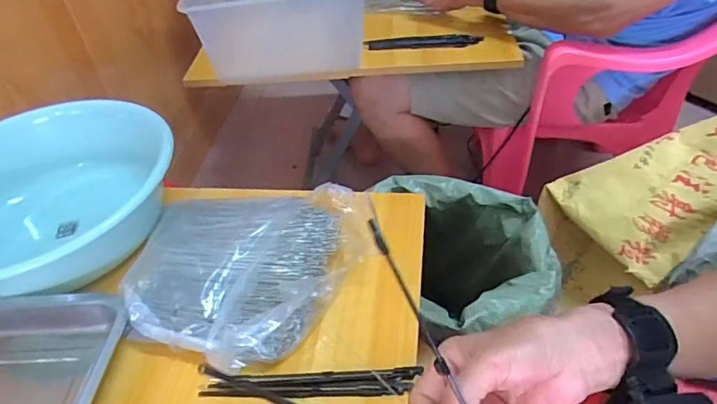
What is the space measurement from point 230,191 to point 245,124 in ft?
3.19

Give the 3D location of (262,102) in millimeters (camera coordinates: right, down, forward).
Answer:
(-300, -313, 1563)

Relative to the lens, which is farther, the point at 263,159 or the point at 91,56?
the point at 263,159

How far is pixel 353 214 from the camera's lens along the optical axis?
57.7 centimetres

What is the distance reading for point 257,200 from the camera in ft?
1.97

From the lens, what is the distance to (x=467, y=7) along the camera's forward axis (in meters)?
0.91

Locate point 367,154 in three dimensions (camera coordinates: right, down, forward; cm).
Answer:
(2.3, -12.7, 132.9)

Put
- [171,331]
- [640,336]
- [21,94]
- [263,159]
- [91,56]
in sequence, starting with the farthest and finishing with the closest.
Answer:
1. [263,159]
2. [91,56]
3. [21,94]
4. [171,331]
5. [640,336]

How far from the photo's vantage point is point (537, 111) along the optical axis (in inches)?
37.40

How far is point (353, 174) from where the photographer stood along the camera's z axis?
1.47 meters

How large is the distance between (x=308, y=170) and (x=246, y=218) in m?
0.90

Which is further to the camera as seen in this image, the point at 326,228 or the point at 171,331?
the point at 326,228

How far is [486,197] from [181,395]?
0.54m

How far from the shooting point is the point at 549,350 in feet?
0.98

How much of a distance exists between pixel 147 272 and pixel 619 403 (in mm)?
431

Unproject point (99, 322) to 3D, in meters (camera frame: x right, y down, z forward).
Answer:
(-0.257, 0.120, 0.495)

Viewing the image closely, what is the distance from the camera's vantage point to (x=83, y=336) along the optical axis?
0.49m

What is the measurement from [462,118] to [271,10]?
43.9cm

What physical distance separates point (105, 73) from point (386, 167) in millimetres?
740

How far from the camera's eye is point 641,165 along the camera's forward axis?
789 mm

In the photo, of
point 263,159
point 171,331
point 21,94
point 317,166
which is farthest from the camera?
point 263,159

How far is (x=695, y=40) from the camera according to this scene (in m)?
0.81
